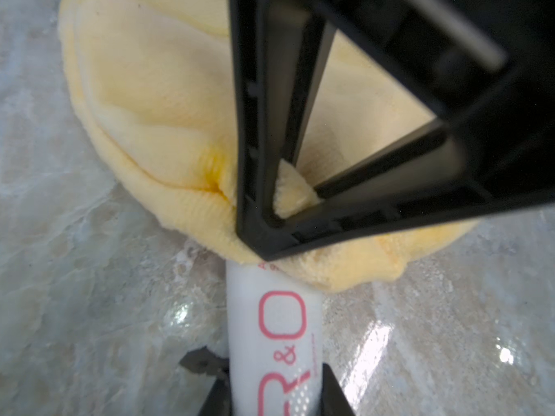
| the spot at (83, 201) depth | 11.2 cm |
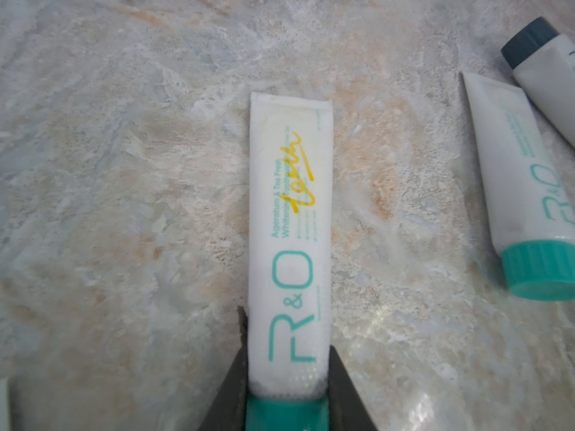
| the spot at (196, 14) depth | 16.2 cm |
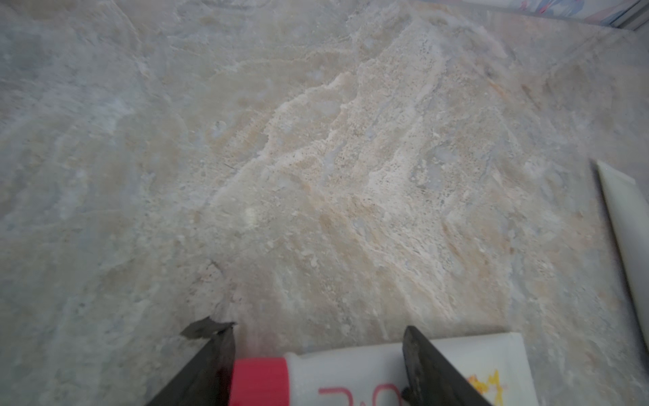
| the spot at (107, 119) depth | 11.4 cm |
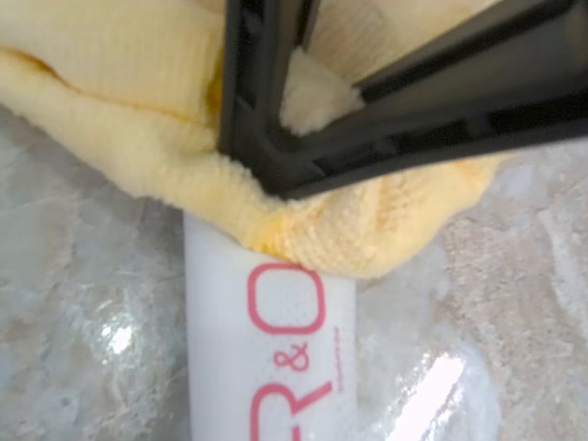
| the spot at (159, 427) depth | 9.9 cm |
